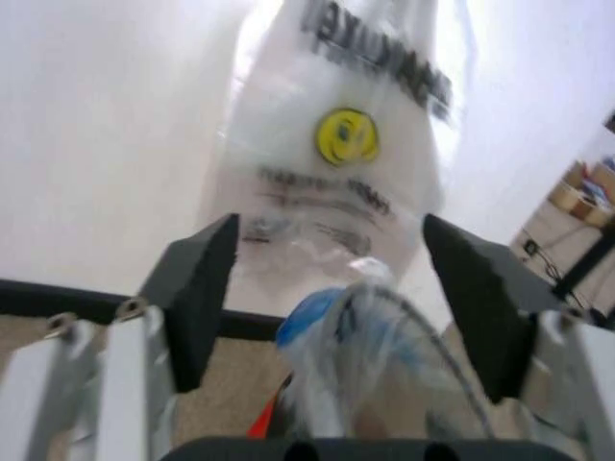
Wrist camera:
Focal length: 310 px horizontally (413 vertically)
**Question:** What's the front-to-back distance from the spot at (378, 27) to the spot at (494, 42), relative to the camera?
**Answer:** approx. 8.9 cm

**Question:** how far away is the spot at (62, 191) from the camera in this shot
**Answer:** approx. 38.0 cm

**Question:** Estimate the distance between the camera and the spot at (478, 150).
**Answer:** approx. 52.9 cm

**Question:** Give me the range from the camera to the spot at (53, 186).
**Answer:** approx. 37.5 cm

**Question:** Using depth, how far is the spot at (378, 27) from the spot at (494, 42)?
**Answer:** approx. 20.7 cm

